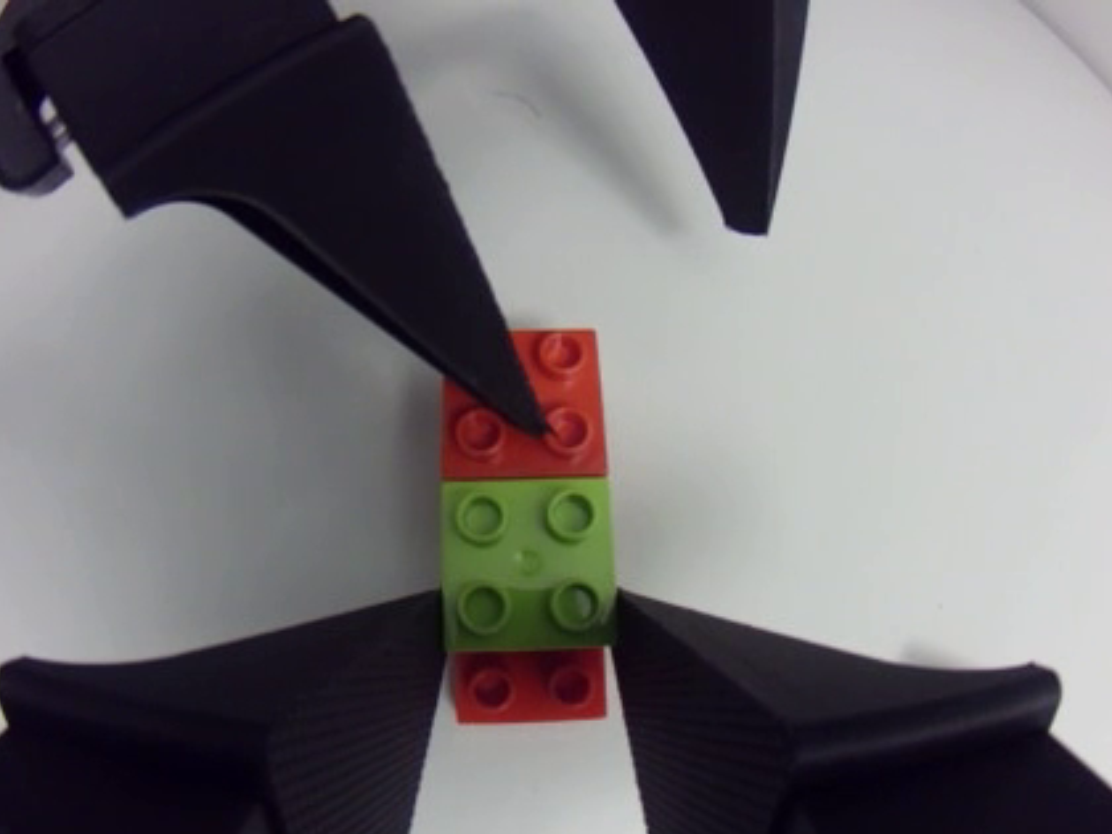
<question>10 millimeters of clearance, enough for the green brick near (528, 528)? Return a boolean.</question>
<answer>False</answer>
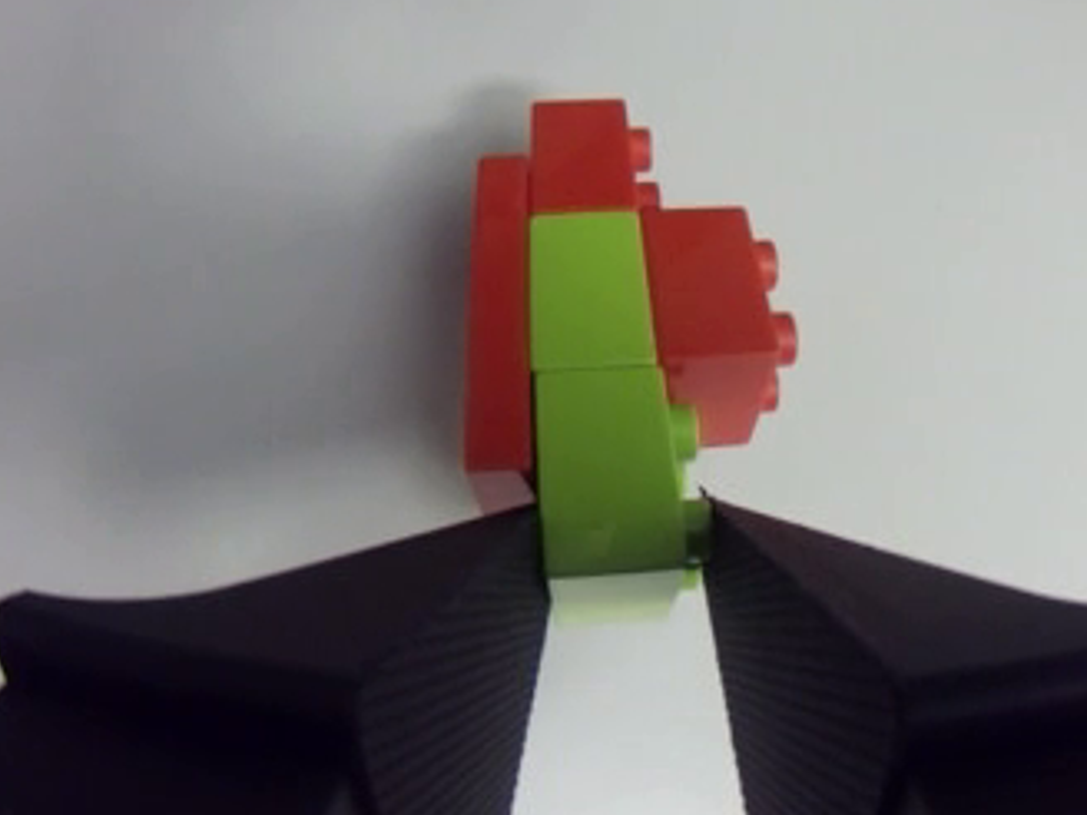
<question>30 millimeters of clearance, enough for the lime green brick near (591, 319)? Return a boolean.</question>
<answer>True</answer>
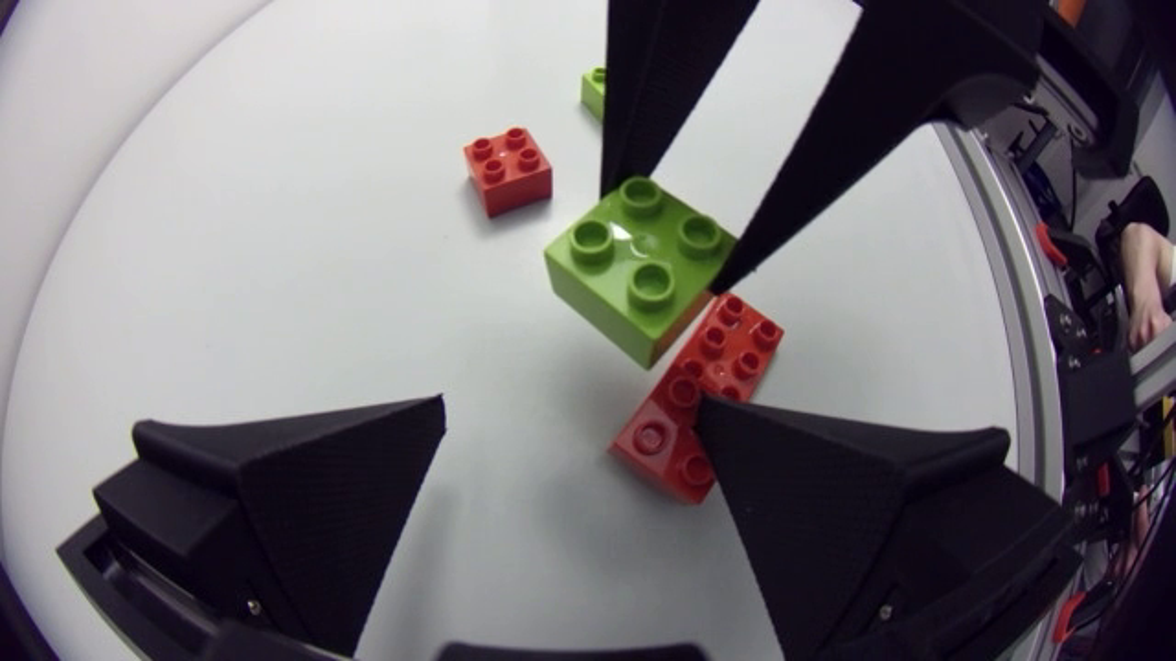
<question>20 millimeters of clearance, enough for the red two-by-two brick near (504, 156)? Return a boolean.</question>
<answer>False</answer>
